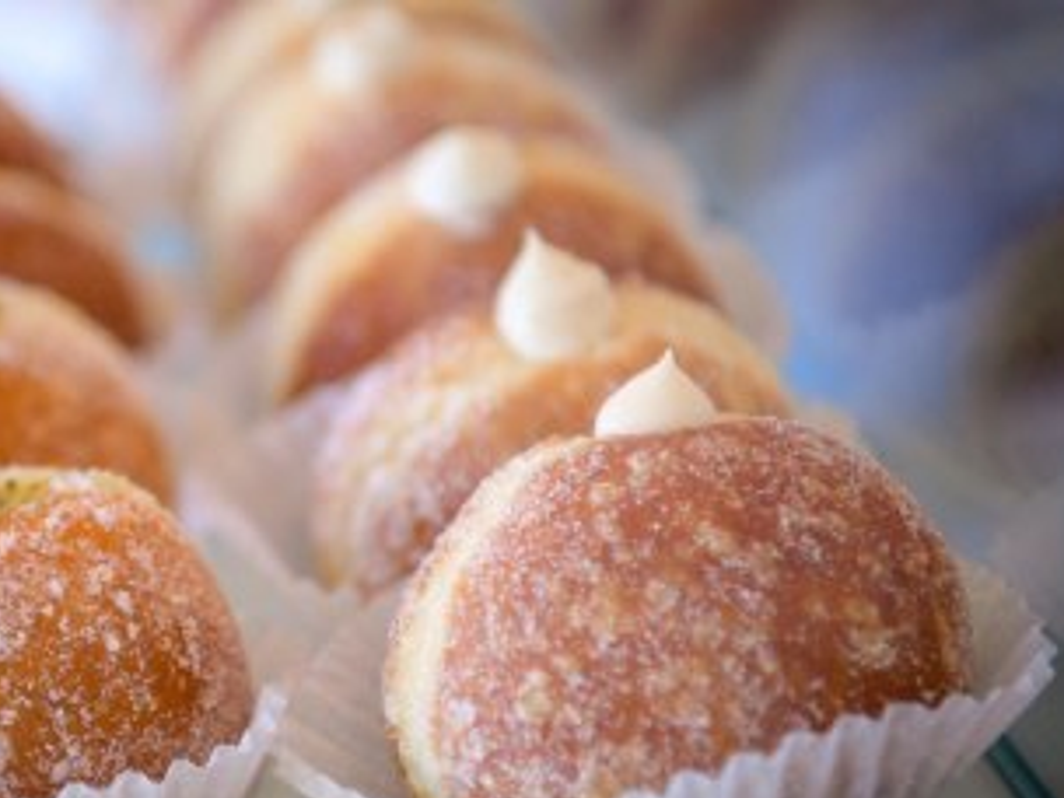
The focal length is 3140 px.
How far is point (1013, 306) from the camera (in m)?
0.55
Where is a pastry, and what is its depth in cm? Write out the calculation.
Location: (663, 614)
Endpoints: (390, 705), (922, 523)
Span in the image = sqrt((922 - 390)**2 + (705 - 523)**2) = 562 px
True span ~ 8.0 cm
Distance = focal length * true span / span in the image = 3140 * 8.0 / 562 = 44.7 cm
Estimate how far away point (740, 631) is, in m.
0.44
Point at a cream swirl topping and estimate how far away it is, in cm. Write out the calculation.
Location: (656, 404)
Endpoints: (596, 418), (705, 393)
Span in the image = sqrt((705 - 596)**2 + (418 - 393)**2) = 112 px
True span ~ 1.6 cm
Distance = focal length * true span / span in the image = 3140 * 1.6 / 112 = 44.9 cm
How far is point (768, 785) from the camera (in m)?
0.44
